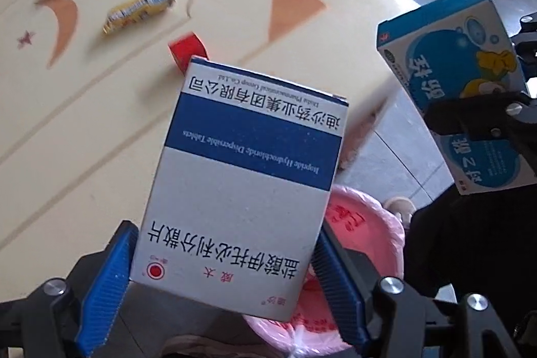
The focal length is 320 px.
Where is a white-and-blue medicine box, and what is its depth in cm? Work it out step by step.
Pixel: (245, 176)
Edges: (157, 167), (323, 214)
Size in pixels = sqrt((323 - 157)^2 + (214 - 167)^2) = 173 px
Real size: about 5.9 cm
Distance from the camera = focal length * real size / size in pixels = 320 * 5.9 / 173 = 10.9 cm
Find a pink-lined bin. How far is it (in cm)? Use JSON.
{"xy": [357, 225], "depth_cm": 49.1}
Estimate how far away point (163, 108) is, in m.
0.320
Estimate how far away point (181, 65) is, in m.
0.314
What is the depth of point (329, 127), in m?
0.106
